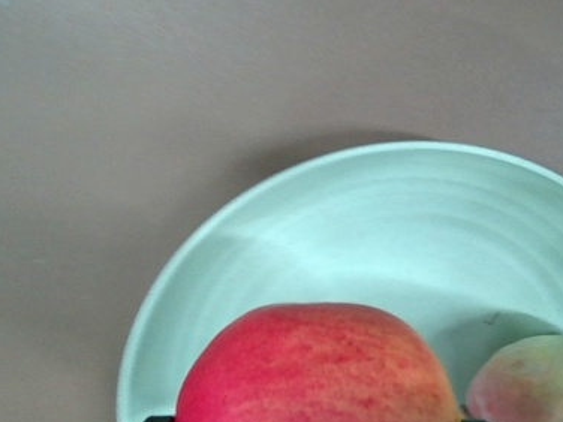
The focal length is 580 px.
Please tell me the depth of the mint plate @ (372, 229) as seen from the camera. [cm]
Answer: It's 22.6 cm away.
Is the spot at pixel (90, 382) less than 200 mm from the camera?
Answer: No.
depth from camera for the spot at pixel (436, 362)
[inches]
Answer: The camera is 5.7 in from the spot at pixel (436, 362).
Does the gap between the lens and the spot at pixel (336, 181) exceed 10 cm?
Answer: Yes.
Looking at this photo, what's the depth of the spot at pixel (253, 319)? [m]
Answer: Close to 0.151 m.
